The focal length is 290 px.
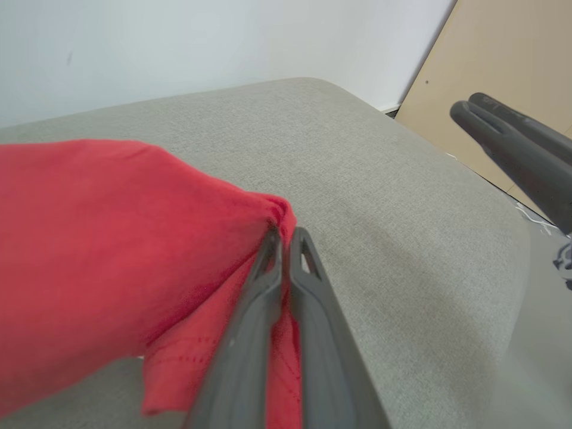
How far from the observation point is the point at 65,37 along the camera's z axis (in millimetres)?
345

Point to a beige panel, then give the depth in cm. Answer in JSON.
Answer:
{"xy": [527, 59], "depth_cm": 89.6}

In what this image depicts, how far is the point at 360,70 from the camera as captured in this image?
868mm

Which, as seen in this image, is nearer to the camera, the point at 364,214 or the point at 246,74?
the point at 364,214

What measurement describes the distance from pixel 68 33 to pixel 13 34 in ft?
0.191

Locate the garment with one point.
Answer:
(51, 238)

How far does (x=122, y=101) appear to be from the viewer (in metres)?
0.445

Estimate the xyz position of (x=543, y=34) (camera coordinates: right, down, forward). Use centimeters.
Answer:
(79.1, -55.1, 84.2)

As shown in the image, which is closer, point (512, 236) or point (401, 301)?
point (401, 301)

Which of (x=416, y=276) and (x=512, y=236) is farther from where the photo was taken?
(x=512, y=236)

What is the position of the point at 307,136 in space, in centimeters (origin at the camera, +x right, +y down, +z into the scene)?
(2.6, -9.8, 36.4)

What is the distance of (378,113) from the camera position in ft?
1.662

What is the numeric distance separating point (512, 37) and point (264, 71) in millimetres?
872

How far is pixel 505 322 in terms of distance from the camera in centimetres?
26.7

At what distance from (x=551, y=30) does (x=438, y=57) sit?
0.335 m

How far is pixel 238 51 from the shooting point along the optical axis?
538mm

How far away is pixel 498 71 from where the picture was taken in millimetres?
962

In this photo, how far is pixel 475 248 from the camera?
318 mm

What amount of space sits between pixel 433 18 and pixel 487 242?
1004 millimetres
